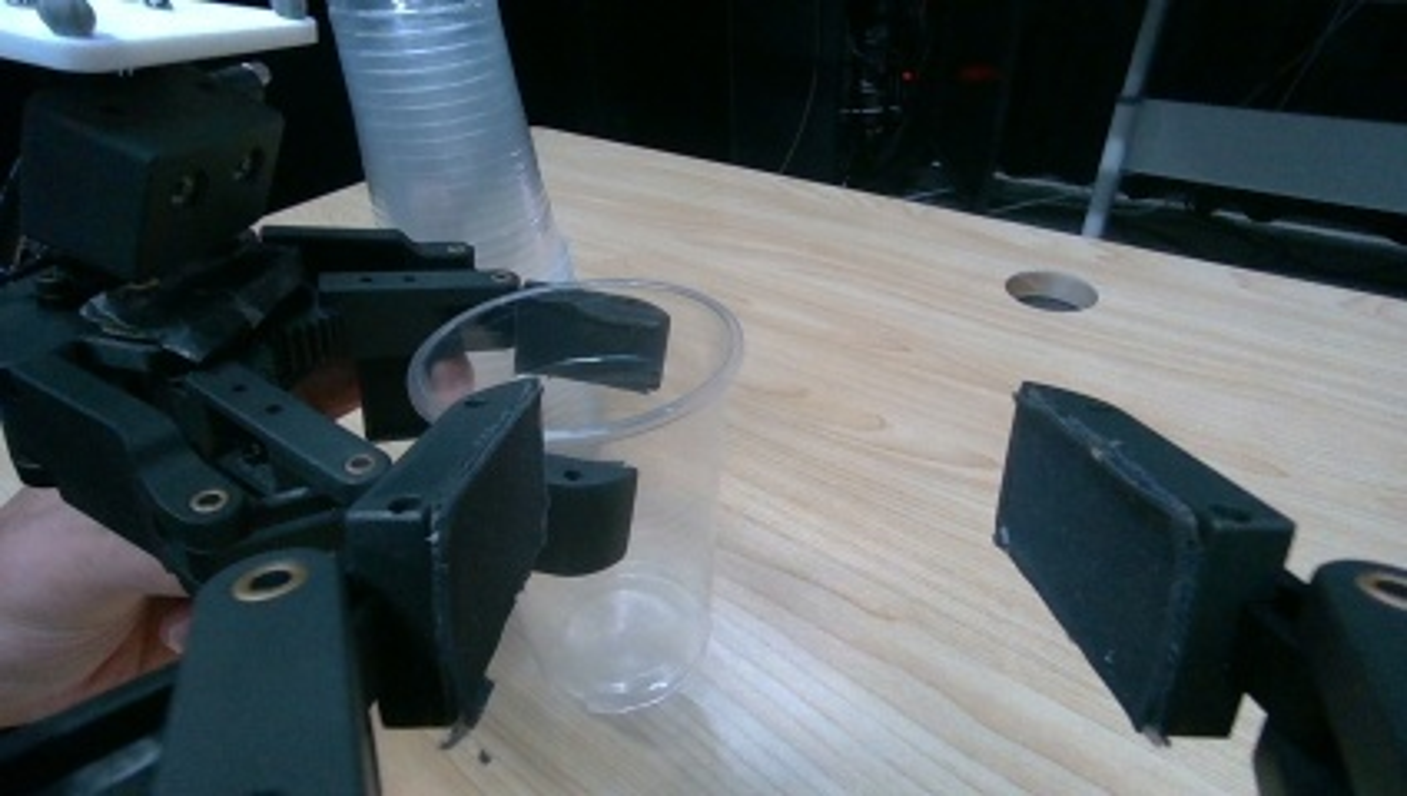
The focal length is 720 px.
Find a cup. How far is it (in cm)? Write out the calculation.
Position in the image: (612, 621)
Edges: (540, 288), (706, 635)
Apparent size = √((706 - 540)² + (635 - 288)²) = 385 px
Real size ≈ 10.3 cm
Depth = focal length × real size / apparent size = 720 × 10.3 / 385 = 19.3 cm
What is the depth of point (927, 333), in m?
0.39
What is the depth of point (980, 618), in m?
0.24
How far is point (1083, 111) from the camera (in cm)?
179.3
